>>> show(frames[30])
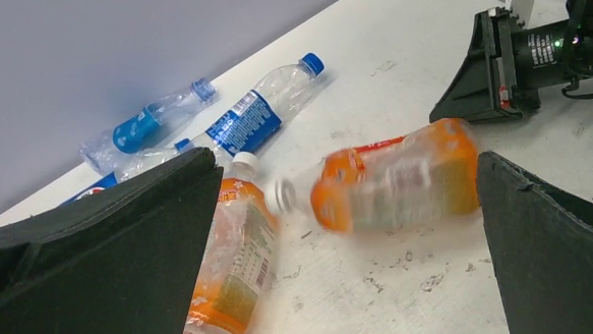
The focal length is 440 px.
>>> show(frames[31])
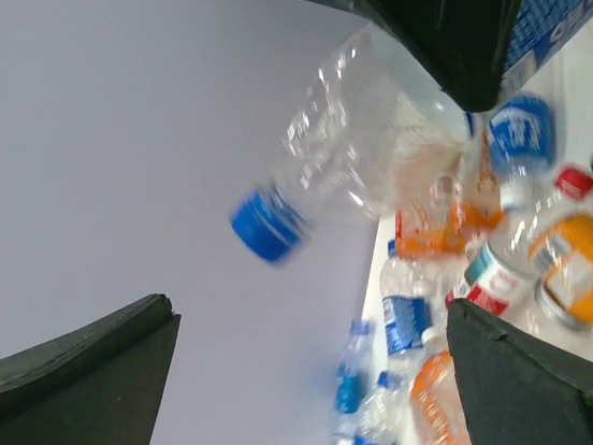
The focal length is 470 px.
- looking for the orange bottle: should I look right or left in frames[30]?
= right
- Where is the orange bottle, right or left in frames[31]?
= right
